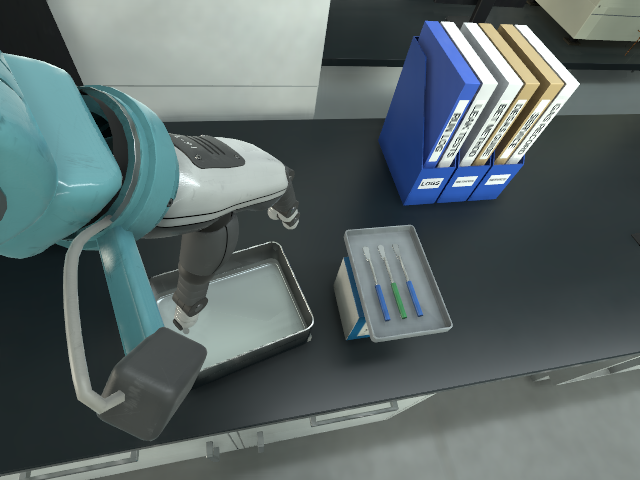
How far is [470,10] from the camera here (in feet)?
5.35

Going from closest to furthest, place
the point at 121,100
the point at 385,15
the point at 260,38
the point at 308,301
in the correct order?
the point at 121,100 < the point at 308,301 < the point at 260,38 < the point at 385,15

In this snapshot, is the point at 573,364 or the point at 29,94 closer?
the point at 29,94

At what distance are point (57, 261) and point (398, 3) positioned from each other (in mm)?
1598

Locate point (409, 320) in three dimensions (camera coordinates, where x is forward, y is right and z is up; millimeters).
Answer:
(630, 153, -138)

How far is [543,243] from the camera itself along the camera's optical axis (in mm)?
931

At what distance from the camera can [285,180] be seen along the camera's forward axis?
0.23 m

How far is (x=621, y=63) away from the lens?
1538mm

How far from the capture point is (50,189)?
9.7 cm

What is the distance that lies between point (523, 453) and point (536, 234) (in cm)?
101.7

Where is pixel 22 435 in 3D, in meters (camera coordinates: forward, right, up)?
(0.571, -0.461, -0.303)

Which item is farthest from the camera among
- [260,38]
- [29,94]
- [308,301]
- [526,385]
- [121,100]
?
[526,385]

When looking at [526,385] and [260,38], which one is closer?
[260,38]

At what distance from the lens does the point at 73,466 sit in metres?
0.83

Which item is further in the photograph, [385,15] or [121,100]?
[385,15]

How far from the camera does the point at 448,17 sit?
1537mm

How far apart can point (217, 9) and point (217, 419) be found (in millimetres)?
879

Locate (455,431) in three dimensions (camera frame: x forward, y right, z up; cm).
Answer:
(145.7, 53.6, -75.7)

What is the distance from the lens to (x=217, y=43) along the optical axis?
928 mm

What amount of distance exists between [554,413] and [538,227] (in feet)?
3.44

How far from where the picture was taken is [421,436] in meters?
1.43

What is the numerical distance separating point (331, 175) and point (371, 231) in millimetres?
301

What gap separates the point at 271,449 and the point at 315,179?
1012mm
